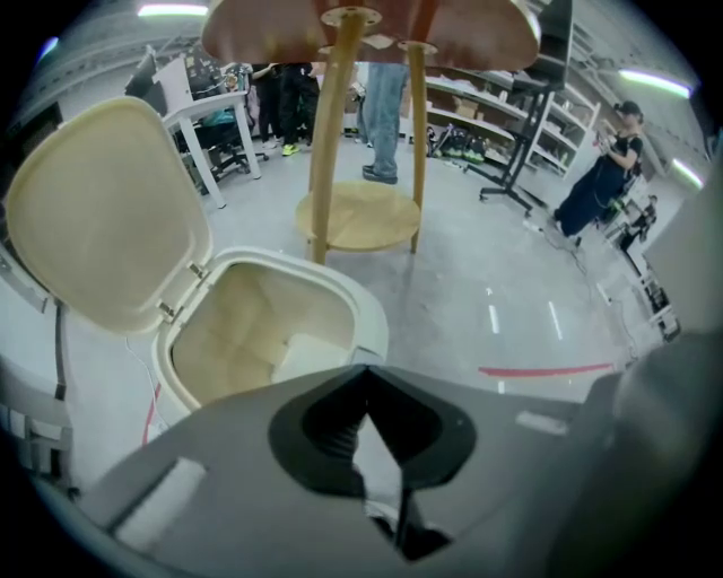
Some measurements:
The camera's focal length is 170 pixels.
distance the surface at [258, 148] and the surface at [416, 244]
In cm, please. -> Straight line: 242.2 cm.
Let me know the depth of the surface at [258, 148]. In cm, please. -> The camera is 166.7 cm from the surface at [258, 148].
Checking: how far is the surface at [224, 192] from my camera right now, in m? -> I'd say 0.970 m.
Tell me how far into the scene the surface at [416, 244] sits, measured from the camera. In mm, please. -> Around 698 mm.
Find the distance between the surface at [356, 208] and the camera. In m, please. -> 0.438 m, roughly.
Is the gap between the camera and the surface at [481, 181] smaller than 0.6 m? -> No.
